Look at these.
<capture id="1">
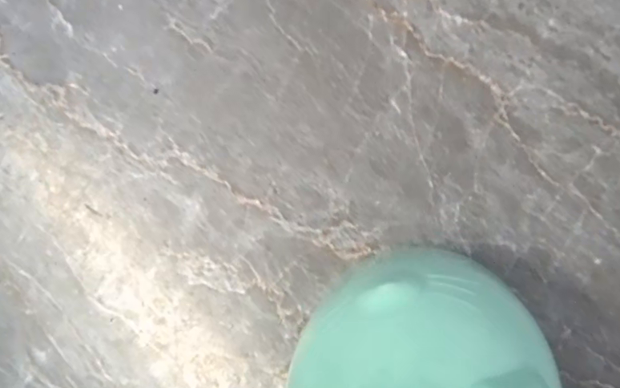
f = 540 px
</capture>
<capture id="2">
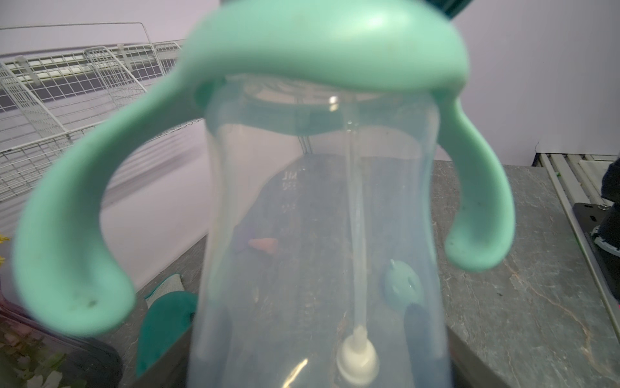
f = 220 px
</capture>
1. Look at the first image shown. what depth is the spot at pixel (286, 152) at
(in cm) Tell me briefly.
Estimated at 15.3 centimeters.
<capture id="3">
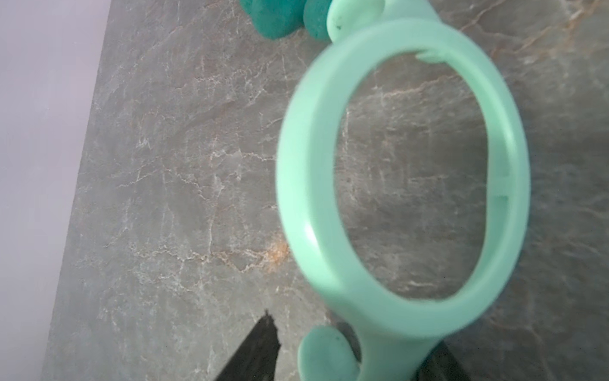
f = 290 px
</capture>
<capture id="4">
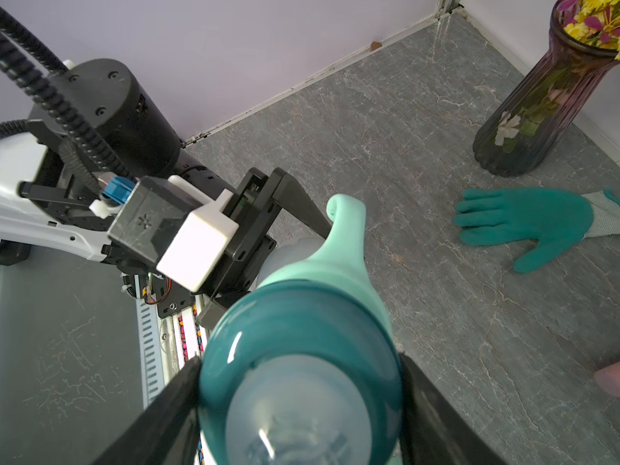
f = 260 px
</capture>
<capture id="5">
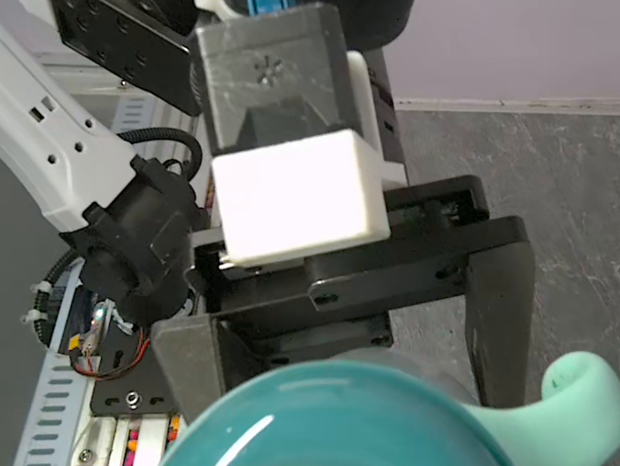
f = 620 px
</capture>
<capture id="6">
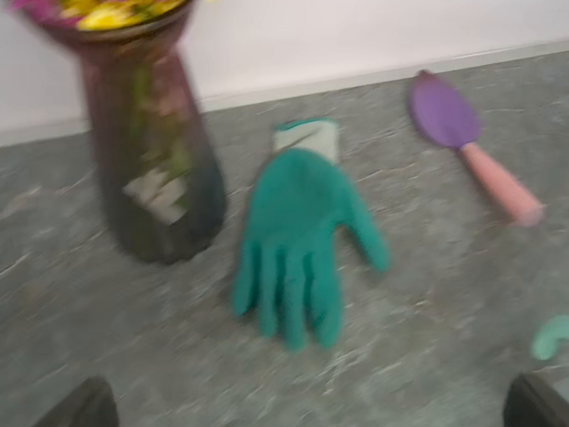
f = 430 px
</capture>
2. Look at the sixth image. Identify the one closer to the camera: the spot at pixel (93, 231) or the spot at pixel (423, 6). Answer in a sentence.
The nearer one is the spot at pixel (93, 231).
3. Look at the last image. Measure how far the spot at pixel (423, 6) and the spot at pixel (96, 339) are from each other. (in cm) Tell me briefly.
approx 46.3 centimeters
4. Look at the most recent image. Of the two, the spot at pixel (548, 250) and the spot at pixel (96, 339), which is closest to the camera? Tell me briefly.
The spot at pixel (96, 339).
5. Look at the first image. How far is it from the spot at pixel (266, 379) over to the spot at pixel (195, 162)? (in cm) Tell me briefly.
Estimated: 6.0 centimeters.
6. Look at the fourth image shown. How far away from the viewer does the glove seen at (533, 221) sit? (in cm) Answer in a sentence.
Its depth is about 40.8 centimeters.
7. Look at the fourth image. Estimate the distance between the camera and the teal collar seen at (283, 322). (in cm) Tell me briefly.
About 7.7 centimeters from the camera.
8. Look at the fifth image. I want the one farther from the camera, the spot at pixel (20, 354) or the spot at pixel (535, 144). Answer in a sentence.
The spot at pixel (535, 144) is deeper.
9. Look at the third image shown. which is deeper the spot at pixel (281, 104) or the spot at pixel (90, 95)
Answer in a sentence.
The spot at pixel (90, 95), it's more distant.
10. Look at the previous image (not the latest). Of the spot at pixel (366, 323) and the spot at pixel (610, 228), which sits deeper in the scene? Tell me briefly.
Farther: the spot at pixel (610, 228)
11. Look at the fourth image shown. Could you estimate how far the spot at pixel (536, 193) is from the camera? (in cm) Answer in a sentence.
The camera is 42.1 centimeters from the spot at pixel (536, 193).
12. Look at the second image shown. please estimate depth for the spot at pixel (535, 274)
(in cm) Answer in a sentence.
It's 32.7 centimeters away.
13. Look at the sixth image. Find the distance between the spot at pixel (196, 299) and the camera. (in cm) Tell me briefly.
Roughly 35.9 centimeters from the viewpoint.
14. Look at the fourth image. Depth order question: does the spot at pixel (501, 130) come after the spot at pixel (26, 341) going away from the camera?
Nope
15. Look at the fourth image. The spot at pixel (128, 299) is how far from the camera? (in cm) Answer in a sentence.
The camera is 49.6 centimeters from the spot at pixel (128, 299).
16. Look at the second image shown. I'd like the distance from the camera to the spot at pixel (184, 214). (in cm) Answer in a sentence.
I'd estimate 54.8 centimeters.
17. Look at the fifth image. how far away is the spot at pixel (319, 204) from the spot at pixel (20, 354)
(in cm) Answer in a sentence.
It comes to 50.6 centimeters.
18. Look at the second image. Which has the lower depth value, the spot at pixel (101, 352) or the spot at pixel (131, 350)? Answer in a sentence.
I'd say the spot at pixel (101, 352).
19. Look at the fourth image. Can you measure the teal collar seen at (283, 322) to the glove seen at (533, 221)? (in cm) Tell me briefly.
47.4 centimeters
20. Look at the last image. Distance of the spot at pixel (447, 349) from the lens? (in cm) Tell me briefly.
34.7 centimeters or so.
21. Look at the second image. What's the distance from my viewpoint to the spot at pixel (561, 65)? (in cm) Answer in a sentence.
I'd say 46.9 centimeters.
